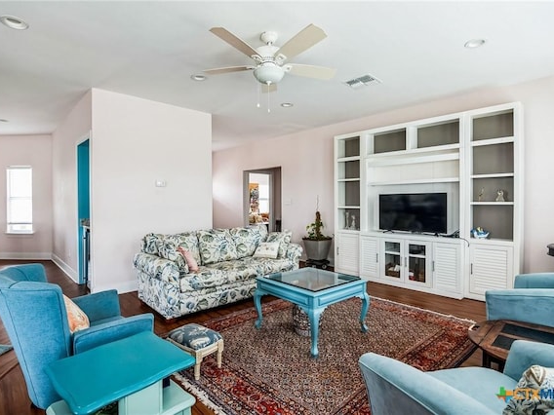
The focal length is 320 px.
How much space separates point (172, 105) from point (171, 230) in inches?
77.5

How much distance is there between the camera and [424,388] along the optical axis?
109 centimetres

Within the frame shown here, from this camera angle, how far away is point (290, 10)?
8.09 feet

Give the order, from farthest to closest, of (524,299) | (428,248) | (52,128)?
(52,128) → (428,248) → (524,299)

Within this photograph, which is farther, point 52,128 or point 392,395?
point 52,128

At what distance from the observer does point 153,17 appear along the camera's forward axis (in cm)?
251

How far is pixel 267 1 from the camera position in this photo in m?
2.36

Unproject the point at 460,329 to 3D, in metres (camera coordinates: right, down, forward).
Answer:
(1.83, 1.22, 3.22)

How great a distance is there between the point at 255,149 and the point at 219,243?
3921mm

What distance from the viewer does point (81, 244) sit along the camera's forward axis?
5.01 m

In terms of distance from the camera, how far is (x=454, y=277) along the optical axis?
435 centimetres

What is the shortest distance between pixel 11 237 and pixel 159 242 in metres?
5.65

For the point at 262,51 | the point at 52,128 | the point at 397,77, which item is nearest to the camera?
the point at 262,51

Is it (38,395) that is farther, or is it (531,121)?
(531,121)

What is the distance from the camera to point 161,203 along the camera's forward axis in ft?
16.0

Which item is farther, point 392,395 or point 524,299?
point 524,299

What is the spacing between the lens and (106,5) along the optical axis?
2346mm

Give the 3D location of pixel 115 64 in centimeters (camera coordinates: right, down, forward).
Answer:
(-176, -156, 339)

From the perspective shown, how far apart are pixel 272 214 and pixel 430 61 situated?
6298 mm

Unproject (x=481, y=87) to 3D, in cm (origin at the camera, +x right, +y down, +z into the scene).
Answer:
(268, -159, 425)

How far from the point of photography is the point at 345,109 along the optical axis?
519 centimetres

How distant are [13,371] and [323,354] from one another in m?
2.46

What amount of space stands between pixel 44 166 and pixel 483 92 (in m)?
8.62
